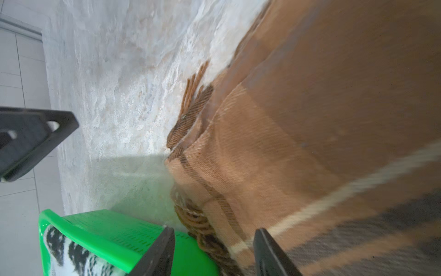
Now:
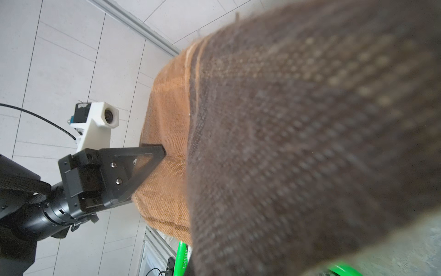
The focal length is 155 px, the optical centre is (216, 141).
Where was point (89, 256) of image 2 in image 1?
out of view
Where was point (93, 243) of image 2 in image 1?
out of view
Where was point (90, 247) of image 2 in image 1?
out of view
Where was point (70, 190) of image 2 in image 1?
out of view
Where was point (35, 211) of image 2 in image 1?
out of view
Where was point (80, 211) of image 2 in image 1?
out of view
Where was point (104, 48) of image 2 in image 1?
out of view
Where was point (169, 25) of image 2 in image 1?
out of view
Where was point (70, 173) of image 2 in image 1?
out of view
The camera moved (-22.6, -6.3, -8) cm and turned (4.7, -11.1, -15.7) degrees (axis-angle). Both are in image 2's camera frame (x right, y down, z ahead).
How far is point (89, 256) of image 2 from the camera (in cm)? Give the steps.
Match in image 1: out of view, so can't triangulate
Depth ≈ 59.1 cm
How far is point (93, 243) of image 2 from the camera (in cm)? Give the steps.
Match in image 1: out of view, so can't triangulate
Depth ≈ 59.4 cm
